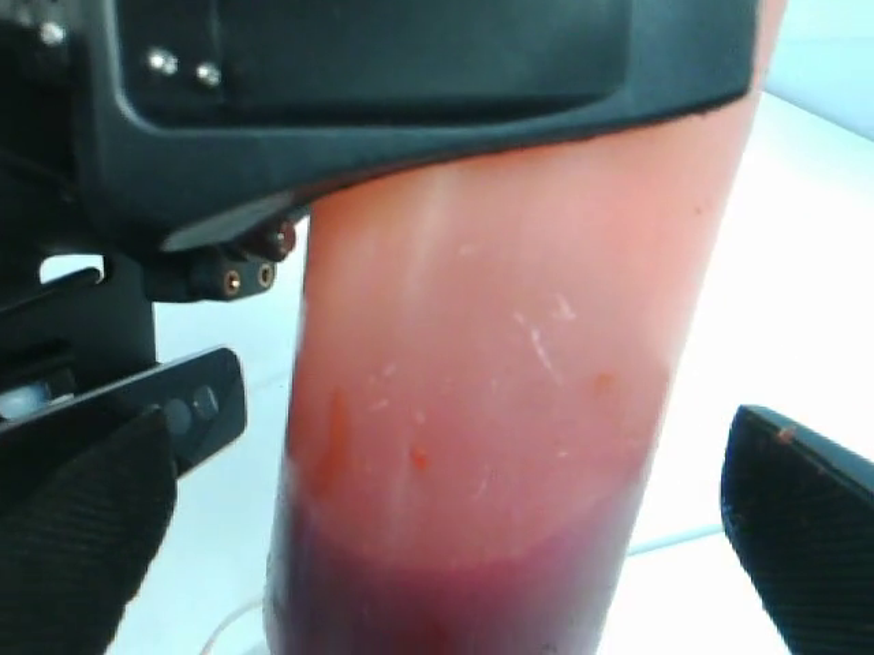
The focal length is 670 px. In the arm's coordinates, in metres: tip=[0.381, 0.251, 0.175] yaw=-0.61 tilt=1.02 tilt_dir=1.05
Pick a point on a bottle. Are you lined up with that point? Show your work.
Bottle: at (490, 408)
Where the gripper would land if it went straight down: (444, 487)
Offset right in the image: about 0.010 m
Offset up in the image: about -0.002 m
Image right, in the arm's axes = (cos(yaw), sin(yaw)) = (cos(-0.61), sin(-0.61)) = (0.820, -0.573)
Image up, in the arm's axes = (-sin(yaw), cos(yaw)) = (0.573, 0.820)
Move = offset right * image right + offset up * image up = 0.010 * (0.820, -0.573) + (-0.002) * (0.573, 0.820) = (0.007, -0.007) m
New position = tip + move = (0.381, 0.251) + (0.007, -0.007) = (0.388, 0.244) m
Distance to move = sqrt(0.007^2 + (-0.007)^2) = 0.010 m
Lined up (within 0.02 m)? 0.010 < 0.02, so yes
